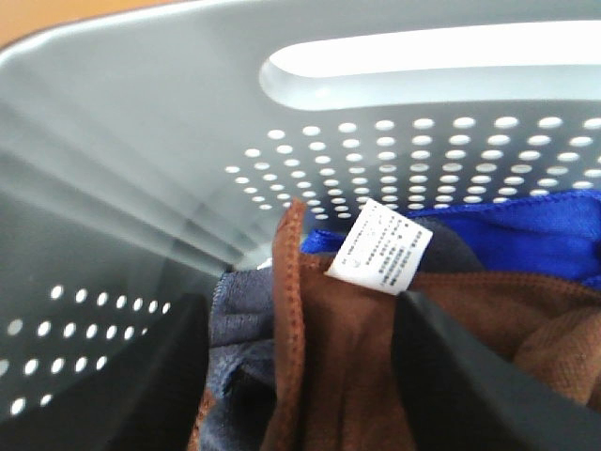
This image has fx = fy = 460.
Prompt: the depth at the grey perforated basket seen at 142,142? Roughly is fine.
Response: 130 mm.

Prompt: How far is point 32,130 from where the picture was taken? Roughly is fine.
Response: 108 mm.

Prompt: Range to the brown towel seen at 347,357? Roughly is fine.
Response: 143 mm.

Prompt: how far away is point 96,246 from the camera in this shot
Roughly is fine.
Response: 146 mm.

